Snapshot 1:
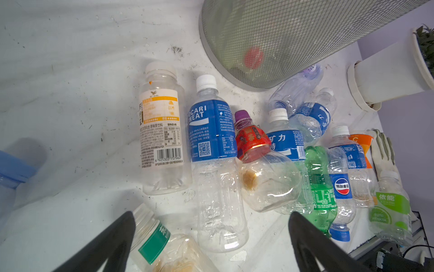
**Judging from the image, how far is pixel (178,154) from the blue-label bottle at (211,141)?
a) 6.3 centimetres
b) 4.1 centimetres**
b) 4.1 centimetres

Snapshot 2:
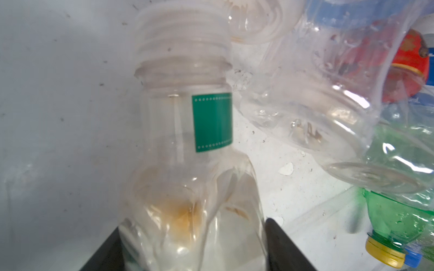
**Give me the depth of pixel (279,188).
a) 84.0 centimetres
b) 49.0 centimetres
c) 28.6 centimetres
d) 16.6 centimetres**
d) 16.6 centimetres

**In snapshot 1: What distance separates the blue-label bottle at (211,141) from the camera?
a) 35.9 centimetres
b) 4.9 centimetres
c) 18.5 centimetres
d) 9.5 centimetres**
c) 18.5 centimetres

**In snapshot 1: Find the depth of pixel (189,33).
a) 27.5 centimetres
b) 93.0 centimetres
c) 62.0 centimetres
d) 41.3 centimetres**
a) 27.5 centimetres

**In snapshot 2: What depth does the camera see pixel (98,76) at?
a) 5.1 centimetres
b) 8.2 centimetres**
b) 8.2 centimetres

